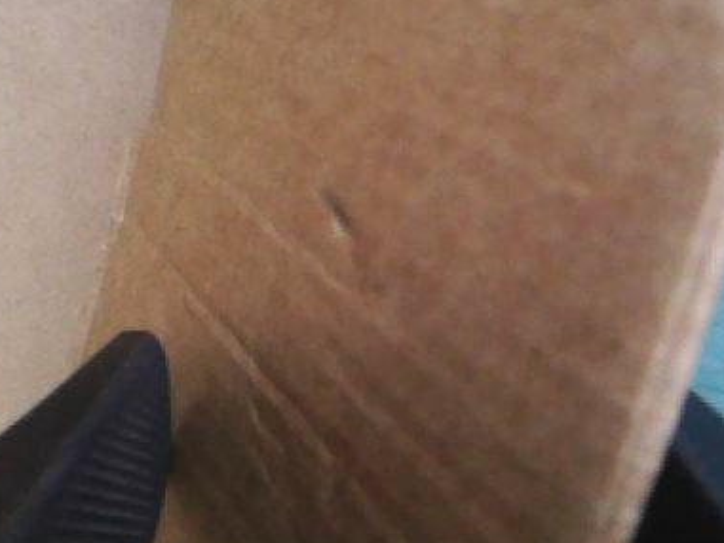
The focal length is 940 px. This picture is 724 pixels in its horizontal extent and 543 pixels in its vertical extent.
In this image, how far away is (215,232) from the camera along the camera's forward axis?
0.134 m

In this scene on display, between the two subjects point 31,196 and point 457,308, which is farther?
point 31,196

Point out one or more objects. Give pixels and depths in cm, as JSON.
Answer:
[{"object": "cover", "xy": [453, 105], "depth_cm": 9.1}]

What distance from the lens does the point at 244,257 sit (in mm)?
124

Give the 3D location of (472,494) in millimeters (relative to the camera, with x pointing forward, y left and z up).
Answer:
(88, -10, -20)

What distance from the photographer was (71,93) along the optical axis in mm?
186

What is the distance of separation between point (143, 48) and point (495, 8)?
11.1cm

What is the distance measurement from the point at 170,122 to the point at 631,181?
10.1cm

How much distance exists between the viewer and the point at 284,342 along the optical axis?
0.114 m

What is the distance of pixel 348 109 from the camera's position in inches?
4.17

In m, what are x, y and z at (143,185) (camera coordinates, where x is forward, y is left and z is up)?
(0.170, 0.040, 0.016)

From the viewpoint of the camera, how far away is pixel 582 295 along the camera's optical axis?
0.260ft

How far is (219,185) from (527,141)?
0.062 m

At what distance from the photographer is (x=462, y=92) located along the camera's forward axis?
9.0cm

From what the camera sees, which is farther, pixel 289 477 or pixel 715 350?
pixel 715 350

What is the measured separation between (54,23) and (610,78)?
13.8 centimetres

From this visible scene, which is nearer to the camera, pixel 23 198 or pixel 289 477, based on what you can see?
pixel 289 477

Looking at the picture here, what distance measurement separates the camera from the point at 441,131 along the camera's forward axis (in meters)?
0.092
